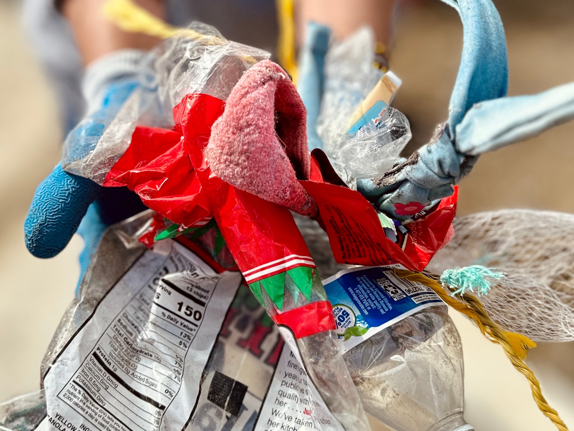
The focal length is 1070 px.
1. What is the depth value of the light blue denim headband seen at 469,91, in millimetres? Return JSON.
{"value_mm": 522}
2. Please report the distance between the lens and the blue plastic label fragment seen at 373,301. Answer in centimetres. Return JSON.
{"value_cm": 57.5}
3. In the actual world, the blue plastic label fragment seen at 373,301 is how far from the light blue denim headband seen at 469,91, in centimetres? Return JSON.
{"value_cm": 12.9}
